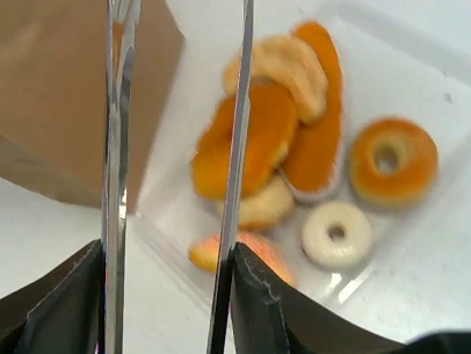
What advance is still needed to bring the fingertips level with the bag at (14, 69)? A rough figure will do.
0.22 metres
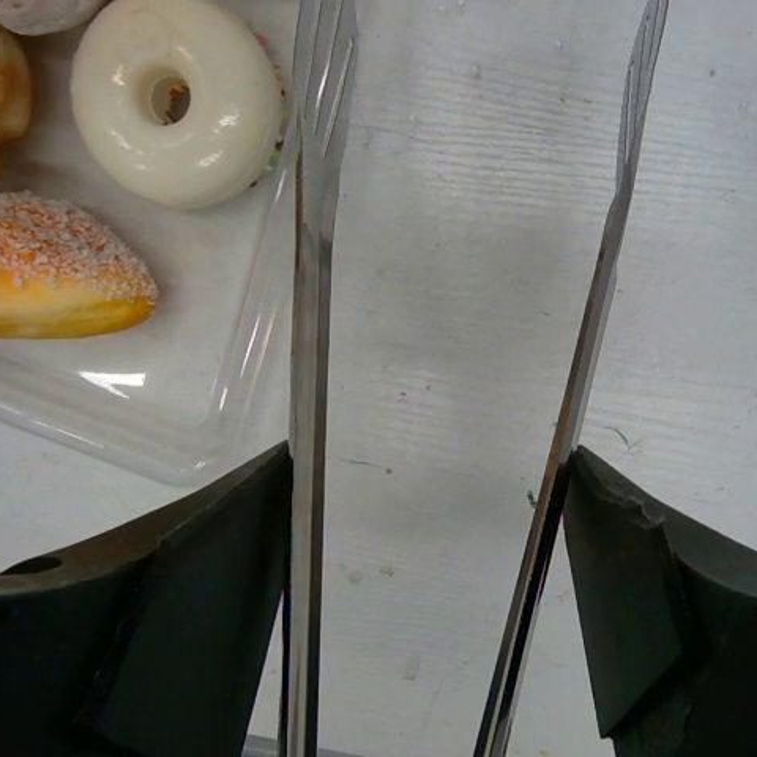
What advance is still needed to bring the fingertips level with the white doughnut at (174, 100)? A rough figure will do.
0.13 metres
